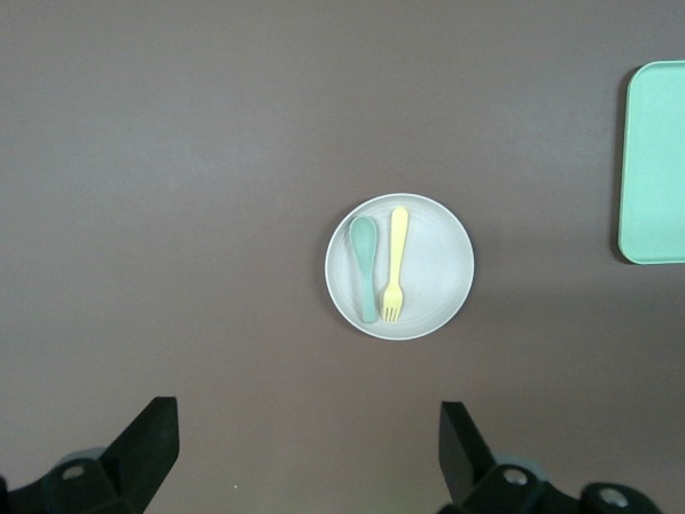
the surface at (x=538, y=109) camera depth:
59.2cm.
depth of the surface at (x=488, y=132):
59.6cm.
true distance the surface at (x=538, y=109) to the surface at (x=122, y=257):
60.1cm.
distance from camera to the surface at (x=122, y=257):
61.1cm.
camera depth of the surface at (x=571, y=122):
59.4cm.
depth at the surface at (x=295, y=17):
57.3cm.
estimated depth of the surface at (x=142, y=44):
57.4cm.
